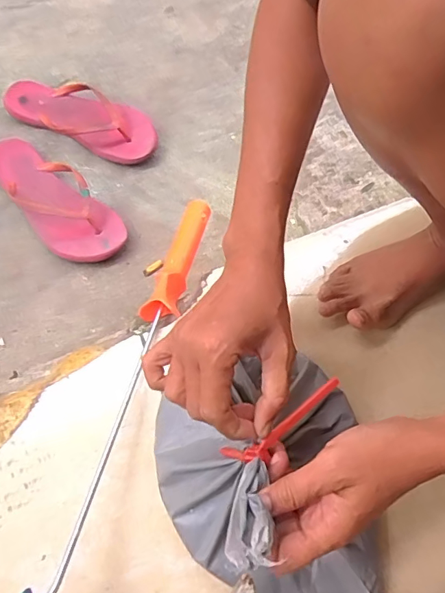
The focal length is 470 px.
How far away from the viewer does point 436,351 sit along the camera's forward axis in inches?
19.35

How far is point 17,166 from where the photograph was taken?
0.67m

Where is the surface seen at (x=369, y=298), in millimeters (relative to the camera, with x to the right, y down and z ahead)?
(151, 1, 475)

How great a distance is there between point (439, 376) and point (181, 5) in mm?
806

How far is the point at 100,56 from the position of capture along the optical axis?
78.1 centimetres

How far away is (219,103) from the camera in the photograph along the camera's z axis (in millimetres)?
764

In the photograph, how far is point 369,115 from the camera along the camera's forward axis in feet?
0.72

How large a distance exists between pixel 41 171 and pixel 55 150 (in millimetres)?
45

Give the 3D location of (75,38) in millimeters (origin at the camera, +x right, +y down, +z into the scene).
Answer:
(-250, -442, 786)

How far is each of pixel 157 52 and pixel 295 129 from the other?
0.58 m

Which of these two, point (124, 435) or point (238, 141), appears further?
point (238, 141)

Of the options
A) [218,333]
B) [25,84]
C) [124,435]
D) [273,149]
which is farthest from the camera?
[25,84]

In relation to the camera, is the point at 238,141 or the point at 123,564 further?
the point at 238,141

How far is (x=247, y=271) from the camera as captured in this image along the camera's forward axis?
1.086ft

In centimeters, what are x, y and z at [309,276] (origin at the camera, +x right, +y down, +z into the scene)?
(10.0, -2.4, 53.0)

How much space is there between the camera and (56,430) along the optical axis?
1.489 ft

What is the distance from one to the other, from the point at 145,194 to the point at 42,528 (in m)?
0.45

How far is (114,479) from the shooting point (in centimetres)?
43.5

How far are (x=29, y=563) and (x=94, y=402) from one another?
140 mm

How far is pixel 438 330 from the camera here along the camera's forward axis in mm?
500

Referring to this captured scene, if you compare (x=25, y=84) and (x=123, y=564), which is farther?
(x=25, y=84)

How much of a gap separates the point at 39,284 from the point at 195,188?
0.857ft

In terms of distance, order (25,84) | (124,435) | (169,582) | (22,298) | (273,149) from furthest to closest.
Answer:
(25,84), (22,298), (124,435), (169,582), (273,149)
